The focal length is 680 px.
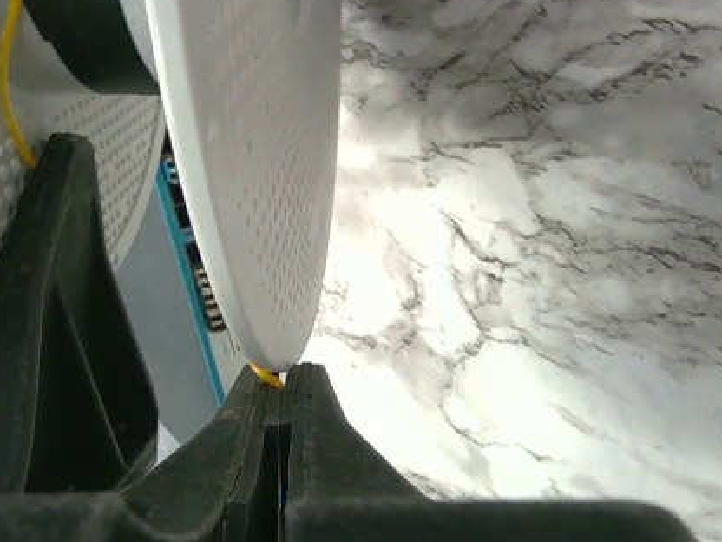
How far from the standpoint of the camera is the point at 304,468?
0.275 feet

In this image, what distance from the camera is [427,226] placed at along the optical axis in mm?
262

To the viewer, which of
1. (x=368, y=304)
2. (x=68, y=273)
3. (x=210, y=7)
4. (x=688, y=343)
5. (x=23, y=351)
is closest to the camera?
(x=210, y=7)

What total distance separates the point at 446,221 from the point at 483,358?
0.055 m

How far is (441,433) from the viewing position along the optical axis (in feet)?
1.012

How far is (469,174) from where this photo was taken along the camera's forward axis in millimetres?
234

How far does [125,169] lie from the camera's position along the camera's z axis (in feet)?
0.674

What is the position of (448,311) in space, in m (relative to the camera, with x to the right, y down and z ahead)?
(0.034, 0.016, 0.272)

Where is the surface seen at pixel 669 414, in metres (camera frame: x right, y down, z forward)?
(0.090, 0.042, 0.204)

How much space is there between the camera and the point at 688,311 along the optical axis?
187 millimetres

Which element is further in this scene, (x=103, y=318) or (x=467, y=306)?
(x=467, y=306)

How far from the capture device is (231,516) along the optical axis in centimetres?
6.4

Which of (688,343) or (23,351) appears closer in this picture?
(23,351)

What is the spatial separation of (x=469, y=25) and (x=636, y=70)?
0.057m

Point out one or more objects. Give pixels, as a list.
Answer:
- flange (243,91)
- yellow cable (266,376)

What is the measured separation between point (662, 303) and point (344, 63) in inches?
5.72

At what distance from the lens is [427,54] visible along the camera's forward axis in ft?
0.752

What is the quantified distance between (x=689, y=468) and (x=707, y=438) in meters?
0.014
